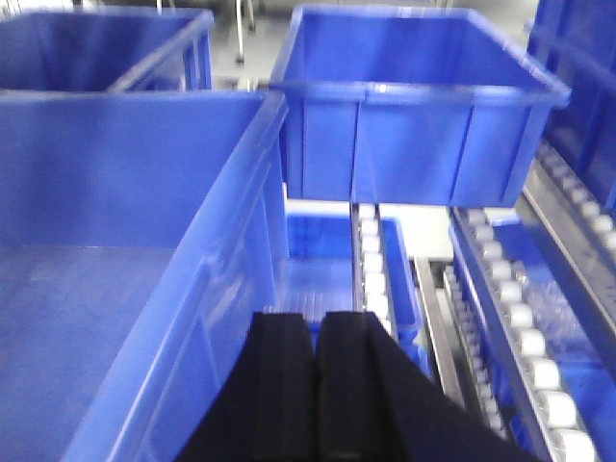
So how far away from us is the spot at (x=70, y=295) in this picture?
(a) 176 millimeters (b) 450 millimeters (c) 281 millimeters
b
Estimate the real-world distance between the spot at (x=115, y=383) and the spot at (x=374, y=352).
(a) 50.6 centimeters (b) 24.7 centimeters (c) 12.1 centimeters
c
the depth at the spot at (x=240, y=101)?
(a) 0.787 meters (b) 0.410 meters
b
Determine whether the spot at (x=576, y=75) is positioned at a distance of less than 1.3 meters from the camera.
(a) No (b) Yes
b
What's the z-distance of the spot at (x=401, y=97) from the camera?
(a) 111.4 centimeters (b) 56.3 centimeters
b
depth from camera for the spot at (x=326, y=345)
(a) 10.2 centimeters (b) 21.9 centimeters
a
